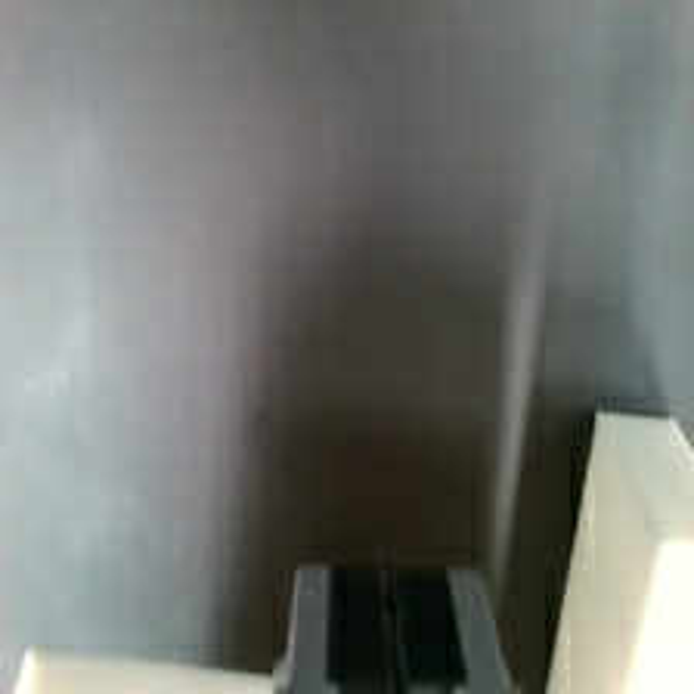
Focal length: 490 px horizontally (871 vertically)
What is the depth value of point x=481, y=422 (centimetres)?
approx. 12.7 cm
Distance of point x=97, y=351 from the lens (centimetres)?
approx. 12.1 cm
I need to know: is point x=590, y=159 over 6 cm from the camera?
yes
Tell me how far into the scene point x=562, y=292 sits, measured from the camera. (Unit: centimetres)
approx. 11.8 cm
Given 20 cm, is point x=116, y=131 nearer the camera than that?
yes
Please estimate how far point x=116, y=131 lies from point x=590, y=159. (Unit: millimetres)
approx. 105 mm
